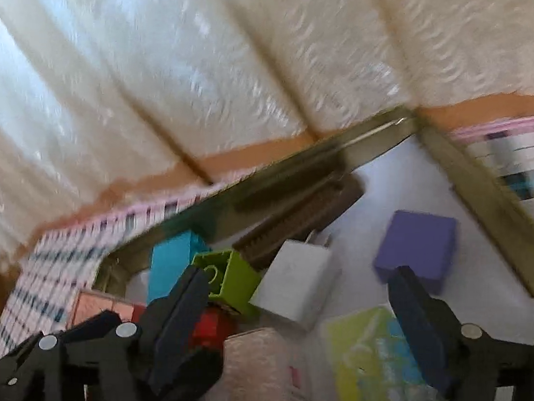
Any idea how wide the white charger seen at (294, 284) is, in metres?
Approximately 0.039 m
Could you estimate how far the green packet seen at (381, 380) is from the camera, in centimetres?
Approximately 10.0 cm
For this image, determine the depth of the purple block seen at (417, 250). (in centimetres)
Approximately 14.6 cm
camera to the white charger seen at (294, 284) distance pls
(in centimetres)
Approximately 16.4 cm
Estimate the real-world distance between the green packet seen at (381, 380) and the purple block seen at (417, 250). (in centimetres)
Approximately 7.1 cm
